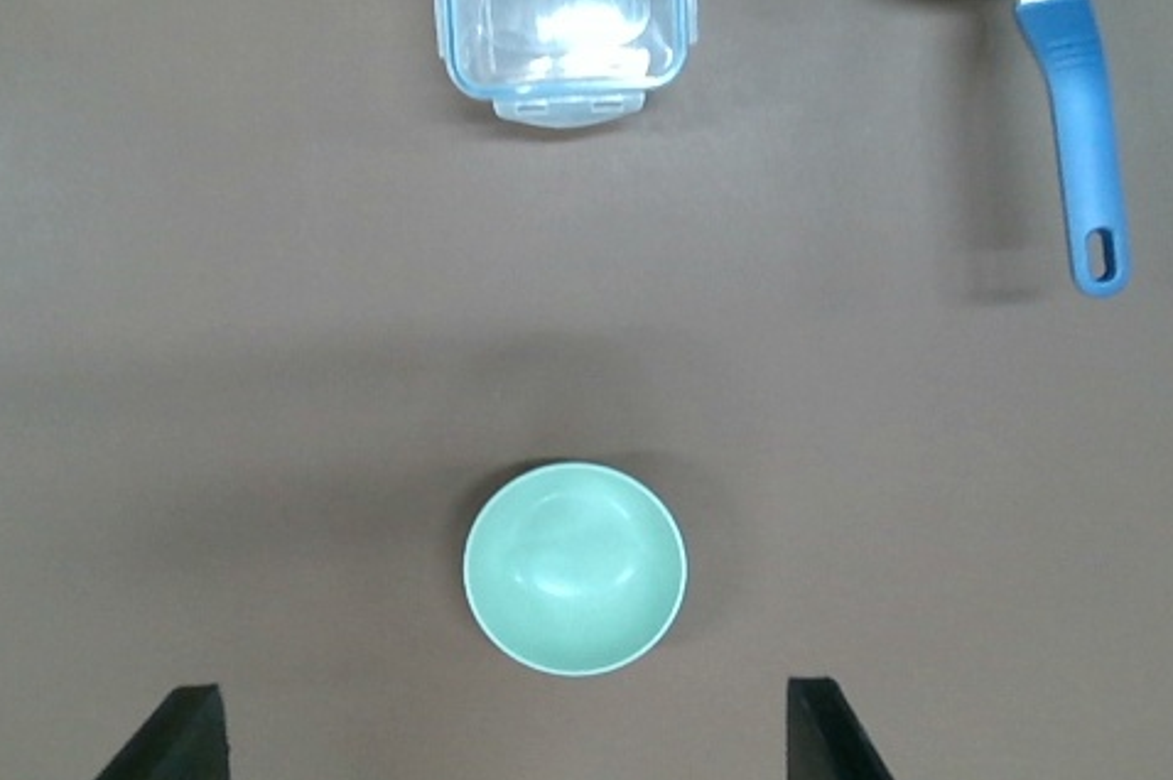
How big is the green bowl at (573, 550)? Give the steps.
Real span ≈ 13.2 cm
Opposite edges: (498, 492), (651, 645)
Span in the image = √((651 - 498)² + (645 - 492)²) = 216 px
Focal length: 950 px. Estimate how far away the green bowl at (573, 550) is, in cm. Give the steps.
Depth = focal length · real span / span in the image = 950 · 13.2 / 216 = 58.1 cm
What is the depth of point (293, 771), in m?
0.645
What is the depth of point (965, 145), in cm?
57.7
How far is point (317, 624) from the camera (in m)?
0.629
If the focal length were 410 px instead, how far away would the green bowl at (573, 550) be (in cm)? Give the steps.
Depth = focal length · real span / span in the image = 410 · 13.2 / 216 = 25.1 cm
